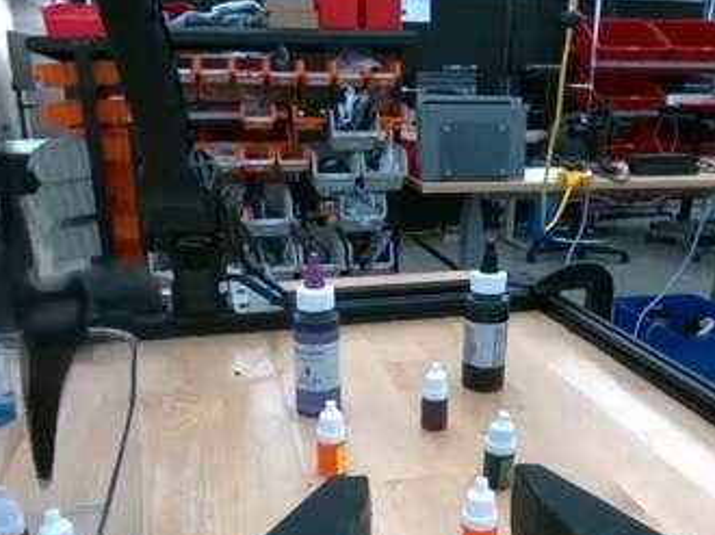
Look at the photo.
[INFO] pre-approach end effector alignment for the tiny orange food coloring bottle seen at (479, 512): 4.2 centimeters to the right, 13.4 centimeters down
[INFO] the tiny orange food coloring bottle seen at (479, 512) along-axis offset from the fingertips: 20.9 centimeters
